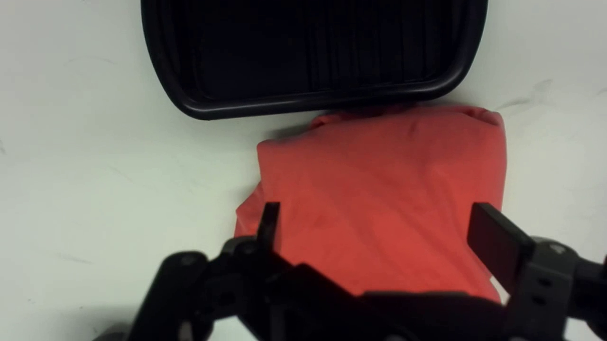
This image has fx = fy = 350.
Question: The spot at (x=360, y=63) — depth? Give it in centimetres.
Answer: About 28.3 centimetres.

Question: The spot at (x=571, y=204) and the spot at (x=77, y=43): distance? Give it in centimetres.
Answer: About 44.8 centimetres.

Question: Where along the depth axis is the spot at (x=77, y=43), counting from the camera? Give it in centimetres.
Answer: About 31.1 centimetres.

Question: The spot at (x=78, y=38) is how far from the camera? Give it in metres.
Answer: About 0.309 metres.

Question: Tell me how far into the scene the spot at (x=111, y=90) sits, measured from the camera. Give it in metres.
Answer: About 0.315 metres.

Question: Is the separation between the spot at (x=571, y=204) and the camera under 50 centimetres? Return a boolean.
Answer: True

